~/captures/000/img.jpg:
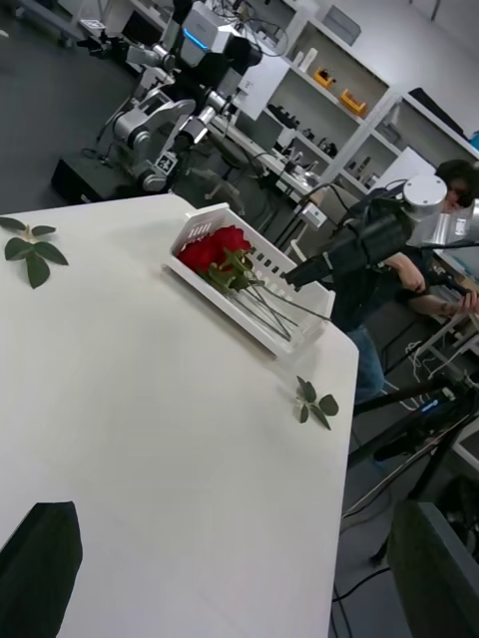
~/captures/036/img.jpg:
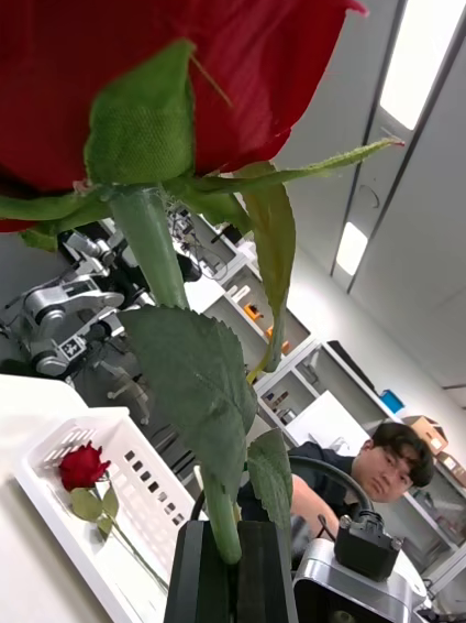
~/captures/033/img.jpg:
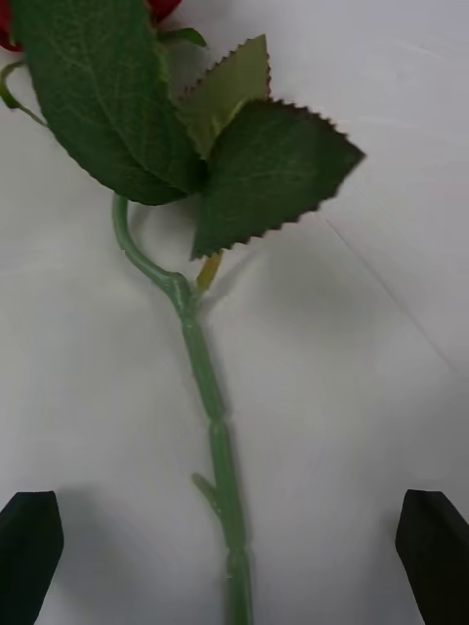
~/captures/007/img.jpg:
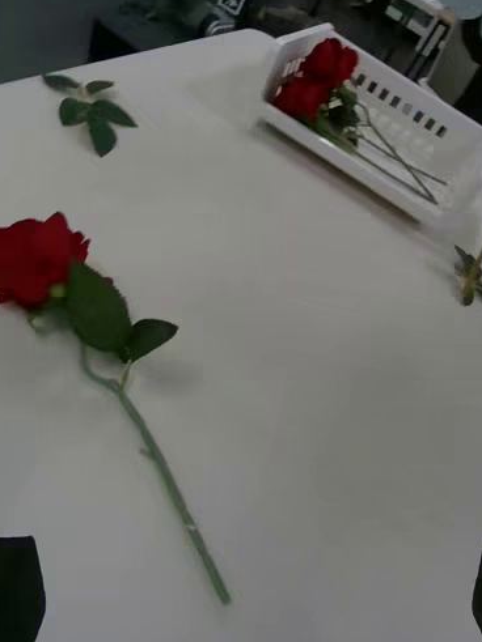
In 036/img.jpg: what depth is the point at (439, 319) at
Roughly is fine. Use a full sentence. From the lens, the point at (439, 319) is about 4.5 metres away.
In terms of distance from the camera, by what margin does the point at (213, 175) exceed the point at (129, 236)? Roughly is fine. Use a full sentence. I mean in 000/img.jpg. The distance from the camera to the point at (213, 175) exceeds that to the point at (129, 236) by 3.1 metres.
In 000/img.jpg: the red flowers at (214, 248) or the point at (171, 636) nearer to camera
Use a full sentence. Between the red flowers at (214, 248) and the point at (171, 636), the one that comes first in depth is the point at (171, 636).
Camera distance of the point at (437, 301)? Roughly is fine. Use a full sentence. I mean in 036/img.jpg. The depth of the point at (437, 301) is 4.2 metres.
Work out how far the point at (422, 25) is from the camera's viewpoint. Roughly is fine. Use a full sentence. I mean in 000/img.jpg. In camera coordinates, the point at (422, 25) has a depth of 4.7 metres.
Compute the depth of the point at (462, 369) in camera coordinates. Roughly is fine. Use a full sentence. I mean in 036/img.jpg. The camera sees the point at (462, 369) at a depth of 4.9 metres.
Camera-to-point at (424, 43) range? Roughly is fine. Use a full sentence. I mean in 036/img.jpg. The distance from the camera to the point at (424, 43) is 2.1 metres.
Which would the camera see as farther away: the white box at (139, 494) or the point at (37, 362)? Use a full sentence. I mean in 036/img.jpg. Measured from the camera, the farther of the white box at (139, 494) and the point at (37, 362) is the point at (37, 362).
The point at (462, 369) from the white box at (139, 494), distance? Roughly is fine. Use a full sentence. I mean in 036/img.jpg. From the point at (462, 369) to the white box at (139, 494) it is 4.9 metres.
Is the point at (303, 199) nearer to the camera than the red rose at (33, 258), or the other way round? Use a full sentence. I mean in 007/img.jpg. Of the point at (303, 199) and the red rose at (33, 258), the one nearer the lens is the red rose at (33, 258).
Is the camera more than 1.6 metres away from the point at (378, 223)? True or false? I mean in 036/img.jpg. true
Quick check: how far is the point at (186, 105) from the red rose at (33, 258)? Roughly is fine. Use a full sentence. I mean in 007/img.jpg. The vector from the point at (186, 105) to the red rose at (33, 258) has a length of 0.5 metres.
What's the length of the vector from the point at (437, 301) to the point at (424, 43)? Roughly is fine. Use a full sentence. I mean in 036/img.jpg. The vector from the point at (437, 301) to the point at (424, 43) has a length of 2.6 metres.
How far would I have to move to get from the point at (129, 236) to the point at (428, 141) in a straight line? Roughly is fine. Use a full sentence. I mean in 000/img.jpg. Between the point at (129, 236) and the point at (428, 141), the distance is 5.5 metres.
